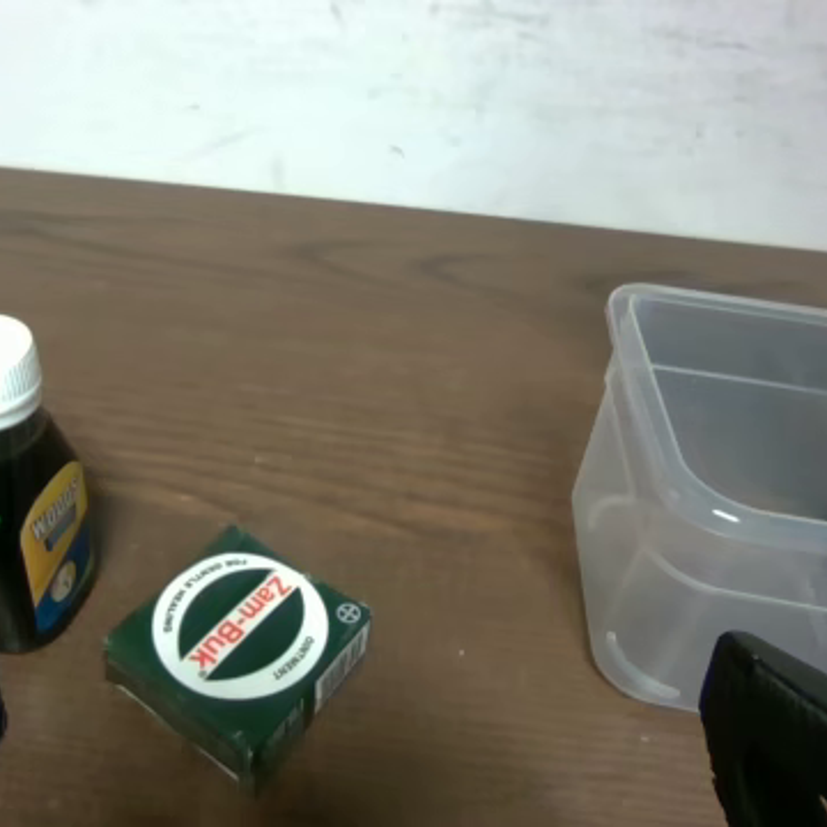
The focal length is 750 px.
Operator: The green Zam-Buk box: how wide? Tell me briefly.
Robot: I'd put it at 0.064 m.
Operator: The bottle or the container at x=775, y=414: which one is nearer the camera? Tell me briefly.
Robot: Going with the bottle.
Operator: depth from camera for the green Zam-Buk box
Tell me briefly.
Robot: It's roughly 0.231 m from the lens.
